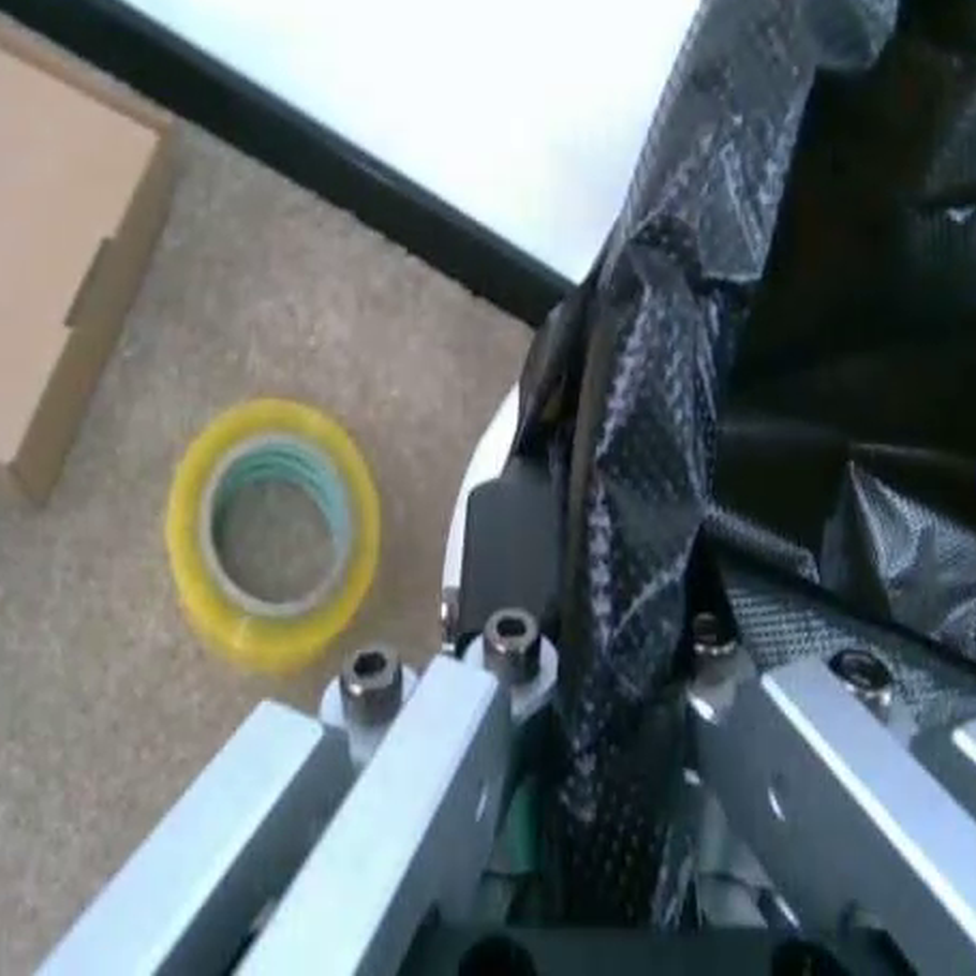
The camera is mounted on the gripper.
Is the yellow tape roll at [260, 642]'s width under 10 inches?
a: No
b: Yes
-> b
